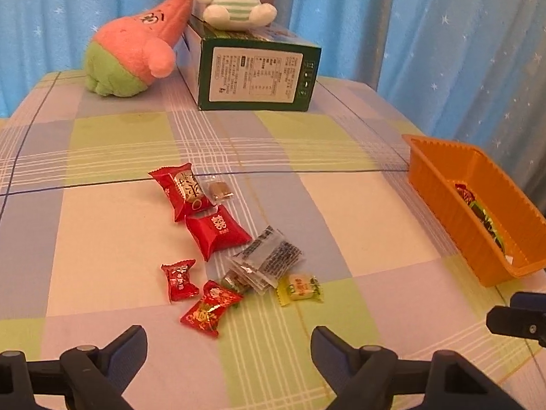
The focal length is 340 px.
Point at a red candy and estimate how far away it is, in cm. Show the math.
Pixel: (210, 309)
Edge pixels: (197, 329), (225, 287)
Span in the image = √((225 − 197)² + (329 − 287)²) = 50 px
Actual span ≈ 4.3 cm
Depth = focal length × actual span ÷ span in the image = 340 × 4.3 ÷ 50 = 29.2 cm
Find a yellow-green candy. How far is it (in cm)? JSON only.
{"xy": [298, 289], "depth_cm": 30.2}
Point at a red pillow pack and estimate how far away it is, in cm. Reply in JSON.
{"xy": [216, 232], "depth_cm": 31.4}
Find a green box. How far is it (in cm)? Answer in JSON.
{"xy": [260, 75], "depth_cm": 50.4}
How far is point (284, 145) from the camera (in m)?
0.484
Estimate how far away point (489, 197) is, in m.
0.464
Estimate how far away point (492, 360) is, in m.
0.276
